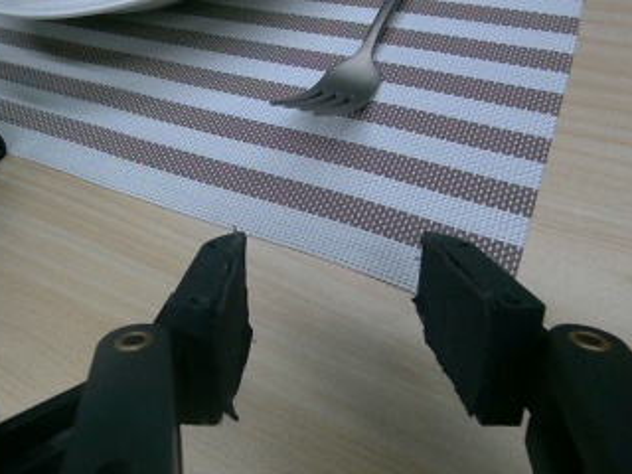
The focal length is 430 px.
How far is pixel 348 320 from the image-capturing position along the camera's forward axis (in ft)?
0.425

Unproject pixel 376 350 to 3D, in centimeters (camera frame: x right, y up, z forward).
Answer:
(1.7, -3.3, 12.5)

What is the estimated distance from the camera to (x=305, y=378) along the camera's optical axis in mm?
123

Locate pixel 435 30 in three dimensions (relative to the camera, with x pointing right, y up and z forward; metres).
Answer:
(0.051, 0.089, 0.187)

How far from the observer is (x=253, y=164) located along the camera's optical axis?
163mm

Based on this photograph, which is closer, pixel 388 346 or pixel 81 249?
pixel 388 346

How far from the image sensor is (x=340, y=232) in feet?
0.473

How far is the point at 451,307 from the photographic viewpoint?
0.273 feet

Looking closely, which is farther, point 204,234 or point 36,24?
point 36,24

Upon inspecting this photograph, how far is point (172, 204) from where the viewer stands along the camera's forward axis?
0.519 feet

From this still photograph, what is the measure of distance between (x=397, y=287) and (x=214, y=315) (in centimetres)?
7.8

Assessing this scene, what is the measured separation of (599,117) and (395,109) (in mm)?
71

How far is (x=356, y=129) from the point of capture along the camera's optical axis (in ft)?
0.542

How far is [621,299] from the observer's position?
0.125 m

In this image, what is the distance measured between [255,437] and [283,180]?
0.086 meters

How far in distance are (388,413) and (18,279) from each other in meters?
0.136

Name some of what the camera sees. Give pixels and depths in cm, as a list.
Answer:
- striped placemat [429,157]: 15.5 cm
- wooden table [26,297]: 14.6 cm
- silver fork [342,83]: 17.3 cm

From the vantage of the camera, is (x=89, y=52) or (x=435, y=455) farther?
(x=89, y=52)
